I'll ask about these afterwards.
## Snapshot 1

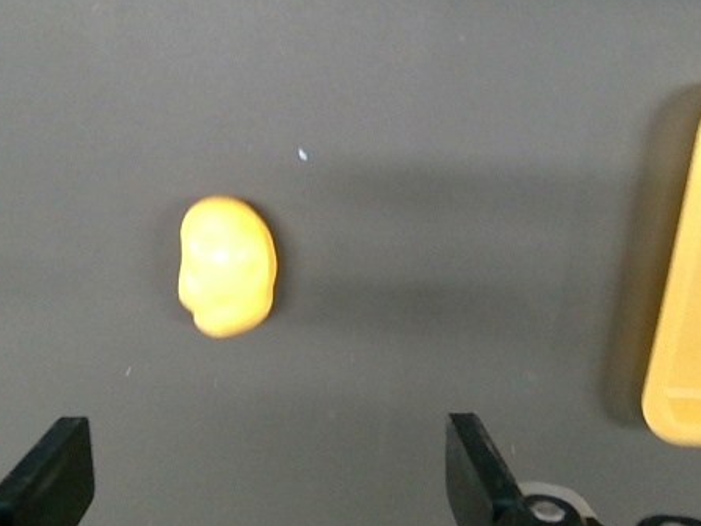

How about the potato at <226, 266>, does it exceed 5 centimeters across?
yes
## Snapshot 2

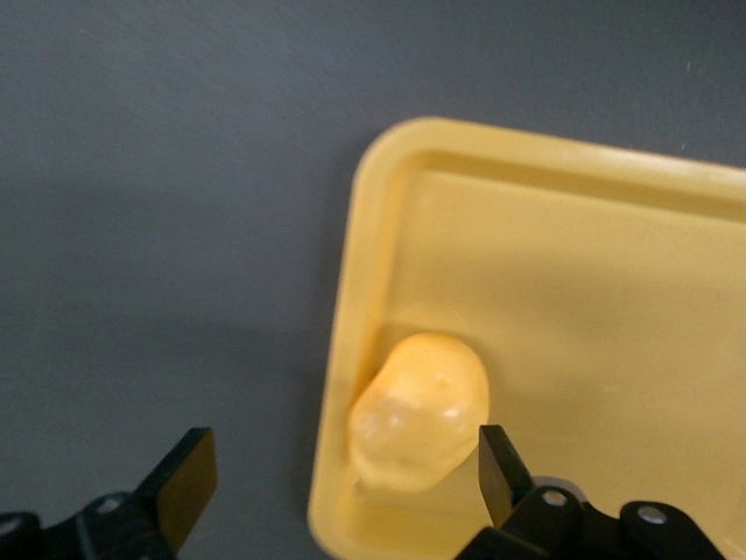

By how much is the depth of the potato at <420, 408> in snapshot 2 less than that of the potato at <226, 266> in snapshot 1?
16.5 centimeters
